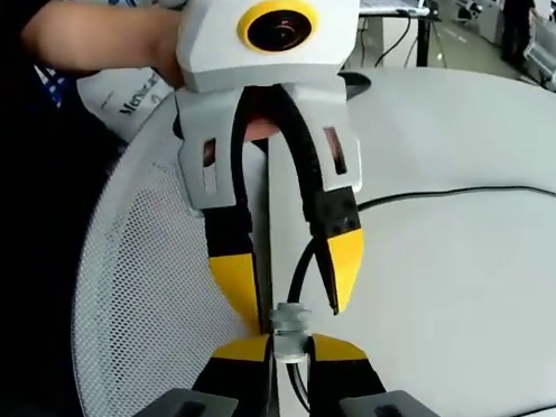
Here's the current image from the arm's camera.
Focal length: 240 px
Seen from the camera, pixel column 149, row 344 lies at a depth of 6.2 inches.
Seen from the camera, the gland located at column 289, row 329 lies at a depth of 4.2 inches.
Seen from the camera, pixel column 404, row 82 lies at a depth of 14.6 inches.
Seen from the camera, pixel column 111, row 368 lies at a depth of 4.6 inches.
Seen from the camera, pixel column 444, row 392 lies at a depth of 5.4 inches.
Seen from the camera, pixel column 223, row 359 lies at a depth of 2.8 inches.
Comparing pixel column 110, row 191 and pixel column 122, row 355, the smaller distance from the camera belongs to pixel column 122, row 355.
